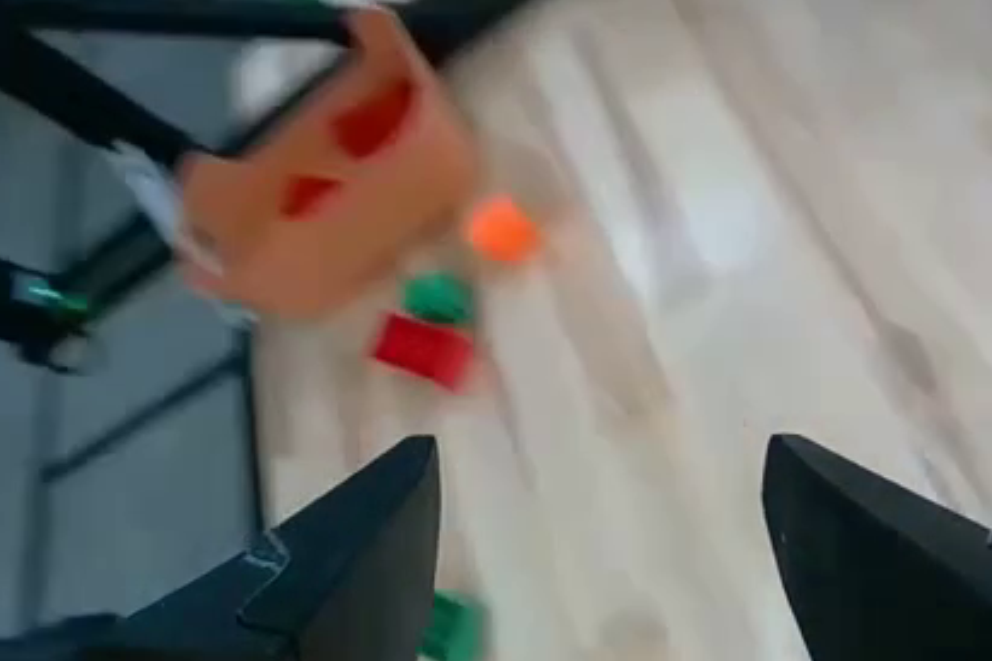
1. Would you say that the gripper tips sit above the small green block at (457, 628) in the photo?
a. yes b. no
a
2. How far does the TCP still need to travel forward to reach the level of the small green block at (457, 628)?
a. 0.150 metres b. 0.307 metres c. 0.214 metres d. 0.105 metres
c
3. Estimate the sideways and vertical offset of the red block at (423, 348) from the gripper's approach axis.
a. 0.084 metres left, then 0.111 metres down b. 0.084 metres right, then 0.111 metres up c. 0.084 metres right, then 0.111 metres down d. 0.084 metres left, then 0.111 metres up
a
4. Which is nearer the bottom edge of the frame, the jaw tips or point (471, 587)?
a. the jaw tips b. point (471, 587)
b
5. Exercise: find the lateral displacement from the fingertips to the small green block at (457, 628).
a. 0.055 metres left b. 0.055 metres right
a
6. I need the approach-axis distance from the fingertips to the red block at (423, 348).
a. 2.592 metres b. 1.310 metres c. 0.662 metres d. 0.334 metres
d
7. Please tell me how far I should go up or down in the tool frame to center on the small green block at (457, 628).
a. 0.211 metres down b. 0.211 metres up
a
